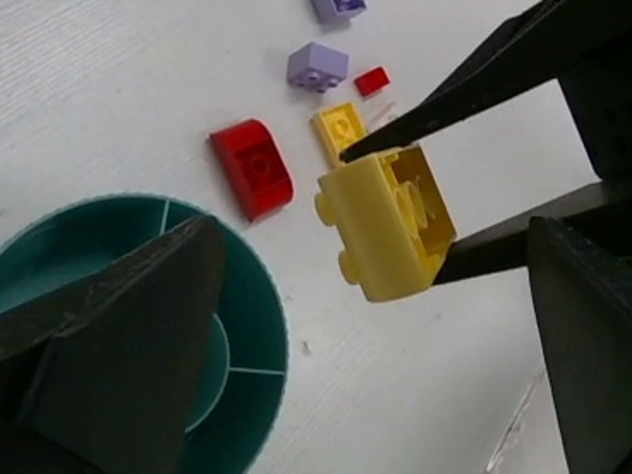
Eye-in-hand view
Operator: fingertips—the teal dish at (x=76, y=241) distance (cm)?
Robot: around 24.9 cm
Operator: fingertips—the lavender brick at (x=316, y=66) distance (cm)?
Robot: around 32.8 cm
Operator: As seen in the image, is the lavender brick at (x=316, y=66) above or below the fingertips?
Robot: above
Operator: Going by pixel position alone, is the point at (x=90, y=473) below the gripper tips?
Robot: yes
